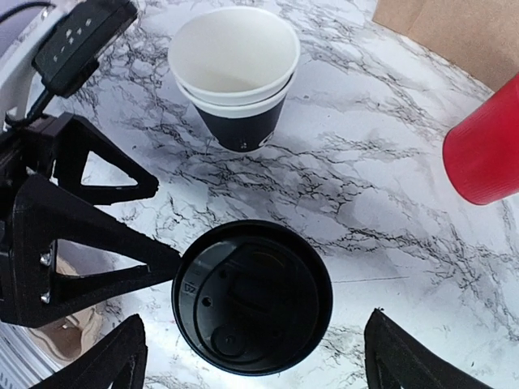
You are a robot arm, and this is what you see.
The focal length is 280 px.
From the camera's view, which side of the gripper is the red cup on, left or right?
Right.
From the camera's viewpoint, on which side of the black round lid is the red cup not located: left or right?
Left.
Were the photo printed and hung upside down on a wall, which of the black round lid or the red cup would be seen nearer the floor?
The red cup.
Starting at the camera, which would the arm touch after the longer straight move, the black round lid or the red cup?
The red cup.
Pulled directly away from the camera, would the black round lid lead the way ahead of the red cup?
No.
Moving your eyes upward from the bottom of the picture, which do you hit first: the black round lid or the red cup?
The black round lid.
